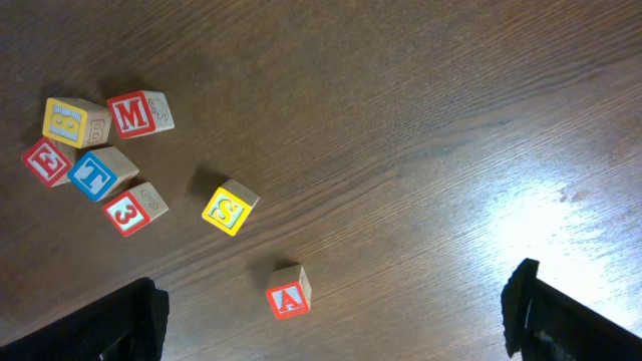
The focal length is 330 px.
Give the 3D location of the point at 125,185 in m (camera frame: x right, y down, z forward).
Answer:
(-0.166, 0.005, 0.280)

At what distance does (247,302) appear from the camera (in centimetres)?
31.0

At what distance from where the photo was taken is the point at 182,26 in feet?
0.837

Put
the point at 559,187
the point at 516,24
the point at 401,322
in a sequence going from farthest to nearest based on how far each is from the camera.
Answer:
the point at 401,322
the point at 559,187
the point at 516,24

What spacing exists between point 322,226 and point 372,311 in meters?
0.098

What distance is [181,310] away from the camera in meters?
0.314

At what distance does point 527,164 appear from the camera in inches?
10.70

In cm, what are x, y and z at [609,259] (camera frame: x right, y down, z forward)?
(26.1, 7.1, 28.9)

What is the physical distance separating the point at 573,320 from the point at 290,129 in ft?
0.749

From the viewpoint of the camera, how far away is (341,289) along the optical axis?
0.996ft

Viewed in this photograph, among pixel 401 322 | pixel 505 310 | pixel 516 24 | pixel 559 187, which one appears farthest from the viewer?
pixel 401 322

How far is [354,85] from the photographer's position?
0.262 meters

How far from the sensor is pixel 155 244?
0.298 metres

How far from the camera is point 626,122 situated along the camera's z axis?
0.859 feet

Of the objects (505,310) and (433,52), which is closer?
(505,310)

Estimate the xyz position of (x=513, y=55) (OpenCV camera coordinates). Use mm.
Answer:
(153, -97, 253)

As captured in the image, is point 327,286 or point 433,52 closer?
point 433,52

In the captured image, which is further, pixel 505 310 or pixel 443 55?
pixel 443 55

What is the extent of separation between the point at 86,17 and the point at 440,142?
30.2cm

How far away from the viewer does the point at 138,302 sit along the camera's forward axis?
0.080 m

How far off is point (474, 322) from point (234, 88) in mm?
306

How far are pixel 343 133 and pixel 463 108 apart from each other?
99mm

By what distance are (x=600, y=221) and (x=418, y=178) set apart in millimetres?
165
